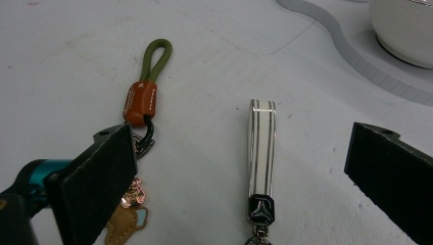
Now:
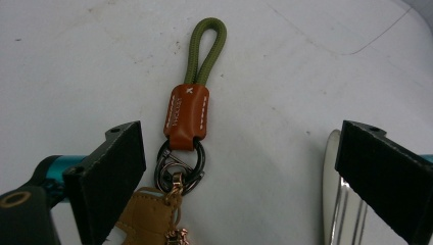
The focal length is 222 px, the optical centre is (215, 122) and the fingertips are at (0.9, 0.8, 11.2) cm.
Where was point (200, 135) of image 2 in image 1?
[149, 113]
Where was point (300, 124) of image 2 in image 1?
[231, 103]
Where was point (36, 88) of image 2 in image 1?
[23, 98]
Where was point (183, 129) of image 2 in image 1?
[136, 111]
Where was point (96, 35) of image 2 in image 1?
[71, 59]
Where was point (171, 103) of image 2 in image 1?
[128, 96]
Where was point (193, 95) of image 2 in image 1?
[144, 88]
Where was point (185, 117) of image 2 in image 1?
[138, 104]
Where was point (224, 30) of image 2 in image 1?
[170, 46]
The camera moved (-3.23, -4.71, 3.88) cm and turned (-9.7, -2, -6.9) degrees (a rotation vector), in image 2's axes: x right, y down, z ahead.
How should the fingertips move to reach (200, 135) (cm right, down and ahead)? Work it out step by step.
In image 1: (149, 113)
Lens distortion: small
With the camera's turn undone = (149, 113) rotated by (9.7, 2, 6.9) degrees = (160, 67)
Shift in y = 67 − 135 = -68 px
Pixels from centre = 67 − 122 = -55 px
Depth = (focal length × move down − pixels from centre × move ahead) ÷ shift = (222 × (-4.71) − (-55) × 3.88) ÷ (-68) = (-1045.62 − (-213.4)) ÷ (-68) = -832.22 ÷ (-68) = 12.2 cm
Right of the camera = (x − centre x) × depth ÷ focal length = (200 − 215) × 12.2 ÷ 222 = -0.8 cm
Down from the camera = (y − centre y) × depth ÷ focal length = (135 − 122) × 12.2 ÷ 222 = 0.7 cm
From the fingertips = (right, down, depth) − fingertips = (-0.8, 0.7, 12.2) − (0.9, 0.8, 11.2) = (-1.7, -0.1, 1.0) cm
Would the fingertips close on that exact spot? maybe
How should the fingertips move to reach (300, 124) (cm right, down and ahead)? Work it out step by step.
In image 1: (231, 103)
Lens distortion: small
With the camera's turn undone = (231, 103) rotated by (9.7, 2, 6.9) degrees = (244, 67)
Shift in y = 67 − 124 = -57 px
Pixels from centre = 67 − 122 = -55 px
Depth = (focal length × move down − pixels from centre × move ahead) ÷ shift = (222 × (-4.71) − (-55) × 3.88) ÷ (-57) = (-1045.62 − (-213.4)) ÷ (-57) = -832.22 ÷ (-57) = 14.6 cm
Right of the camera = (x − centre x) × depth ÷ focal length = (300 − 215) × 14.6 ÷ 222 = 5.6 cm
Down from the camera = (y − centre y) × depth ÷ focal length = (124 − 122) × 14.6 ÷ 222 = 0.1 cm
From the fingertips = (right, down, depth) − fingertips = (5.6, 0.1, 14.6) − (0.9, 0.8, 11.2) = (4.7, -0.7, 3.4) cm
Would the fingertips close on that exact spot? no
